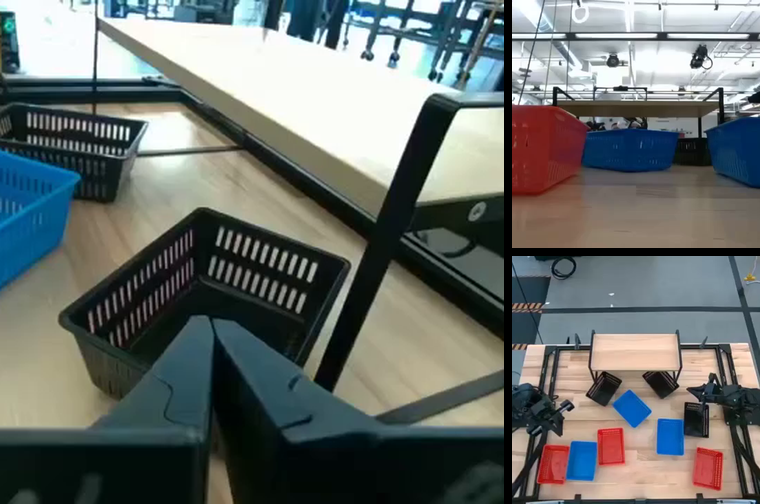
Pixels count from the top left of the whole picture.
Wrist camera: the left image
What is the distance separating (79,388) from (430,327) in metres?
0.262

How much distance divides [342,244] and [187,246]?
0.177 meters

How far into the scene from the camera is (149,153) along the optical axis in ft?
1.787

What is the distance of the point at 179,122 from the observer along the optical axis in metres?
0.663

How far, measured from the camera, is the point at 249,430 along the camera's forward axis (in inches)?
2.93

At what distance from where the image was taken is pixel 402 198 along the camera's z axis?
7.70 inches

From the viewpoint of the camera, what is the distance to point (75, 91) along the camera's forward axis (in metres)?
0.667

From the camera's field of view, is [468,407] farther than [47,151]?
No

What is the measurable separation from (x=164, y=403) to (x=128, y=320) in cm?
21.5

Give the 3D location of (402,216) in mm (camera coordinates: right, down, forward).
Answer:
(60, -14, 197)

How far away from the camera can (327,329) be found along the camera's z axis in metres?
0.336

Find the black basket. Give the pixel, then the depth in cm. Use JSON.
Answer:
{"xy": [204, 299], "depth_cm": 33.1}

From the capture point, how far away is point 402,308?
15.05 inches

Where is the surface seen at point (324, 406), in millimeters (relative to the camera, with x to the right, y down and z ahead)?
(10, 22, 66)

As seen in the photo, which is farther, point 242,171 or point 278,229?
point 242,171

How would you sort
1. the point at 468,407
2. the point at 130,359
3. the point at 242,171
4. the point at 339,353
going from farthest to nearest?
the point at 242,171 > the point at 468,407 > the point at 339,353 > the point at 130,359

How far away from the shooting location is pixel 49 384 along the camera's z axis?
0.240m

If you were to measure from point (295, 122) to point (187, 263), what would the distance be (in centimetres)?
14.1
